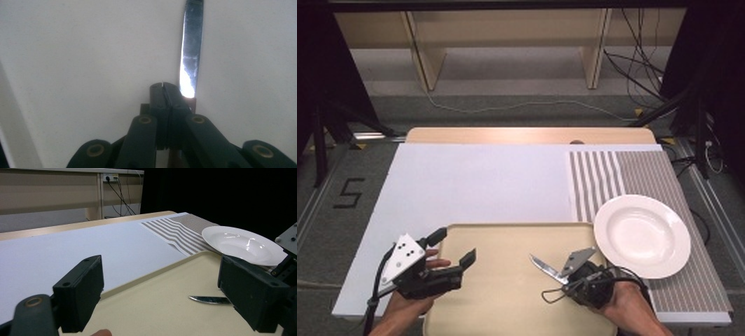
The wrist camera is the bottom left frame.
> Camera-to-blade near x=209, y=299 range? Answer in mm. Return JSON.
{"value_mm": 273}
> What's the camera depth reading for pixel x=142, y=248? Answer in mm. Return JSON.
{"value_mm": 409}
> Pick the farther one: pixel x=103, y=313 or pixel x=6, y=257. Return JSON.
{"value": "pixel x=6, y=257"}
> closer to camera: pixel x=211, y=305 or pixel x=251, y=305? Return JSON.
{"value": "pixel x=251, y=305"}
